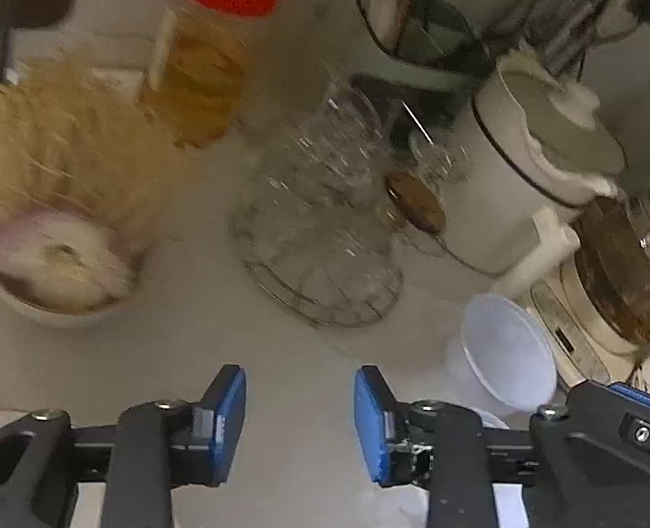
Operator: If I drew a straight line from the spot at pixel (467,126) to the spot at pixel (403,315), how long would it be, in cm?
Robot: ~20.1 cm.
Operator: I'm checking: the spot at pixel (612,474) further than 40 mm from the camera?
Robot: Yes.
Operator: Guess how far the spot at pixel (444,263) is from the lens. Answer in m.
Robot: ~0.590 m.
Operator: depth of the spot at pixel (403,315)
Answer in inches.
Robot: ~20.3 in.
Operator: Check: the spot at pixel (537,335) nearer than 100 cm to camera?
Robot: Yes.
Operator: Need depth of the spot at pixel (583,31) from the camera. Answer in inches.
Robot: ~23.1 in.
